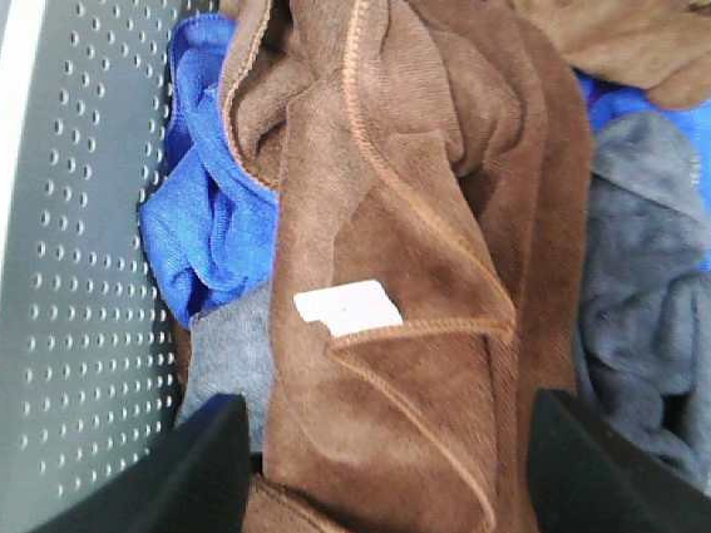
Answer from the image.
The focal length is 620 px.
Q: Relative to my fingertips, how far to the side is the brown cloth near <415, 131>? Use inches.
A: Right: 0.5 inches.
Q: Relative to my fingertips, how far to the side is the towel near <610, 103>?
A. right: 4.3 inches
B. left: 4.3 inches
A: A
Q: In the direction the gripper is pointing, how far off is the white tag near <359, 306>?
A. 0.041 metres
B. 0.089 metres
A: B
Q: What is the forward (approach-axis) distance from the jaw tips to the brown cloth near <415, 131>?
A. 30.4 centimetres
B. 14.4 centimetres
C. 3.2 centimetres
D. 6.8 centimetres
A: B
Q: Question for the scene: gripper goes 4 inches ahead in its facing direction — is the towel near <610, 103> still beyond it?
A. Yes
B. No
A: A
